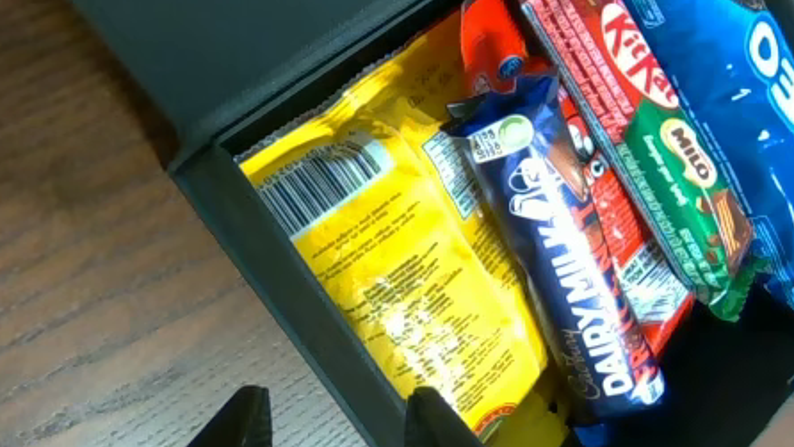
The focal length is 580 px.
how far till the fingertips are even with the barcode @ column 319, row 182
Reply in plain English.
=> In the gripper's forward direction, the gap from the tips to the barcode @ column 319, row 182 measures 92 millimetres.
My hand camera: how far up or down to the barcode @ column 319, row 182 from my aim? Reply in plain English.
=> Measured in the wrist cam image, the barcode @ column 319, row 182's vertical distance from the end effector's aim line is 2 millimetres up.
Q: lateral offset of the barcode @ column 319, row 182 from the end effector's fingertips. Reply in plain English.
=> Lining my fingers up with the barcode @ column 319, row 182 takes a sideways move of 4 millimetres left.
